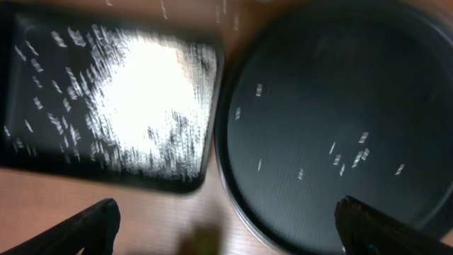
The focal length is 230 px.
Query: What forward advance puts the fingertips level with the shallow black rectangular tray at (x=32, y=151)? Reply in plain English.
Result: That'd be 17.5 cm.
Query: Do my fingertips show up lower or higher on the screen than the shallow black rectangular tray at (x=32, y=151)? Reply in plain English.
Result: In the image, the fingertips appear lower than the shallow black rectangular tray at (x=32, y=151).
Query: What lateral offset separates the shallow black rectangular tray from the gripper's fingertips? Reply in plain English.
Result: Should be 24.8 cm to the left.
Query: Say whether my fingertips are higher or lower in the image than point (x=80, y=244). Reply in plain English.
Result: In the image, the fingertips appear higher than point (x=80, y=244).
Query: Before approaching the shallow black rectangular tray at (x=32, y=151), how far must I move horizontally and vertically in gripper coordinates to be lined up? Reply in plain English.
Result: Go 24.8 cm to the left and 8.2 cm down.
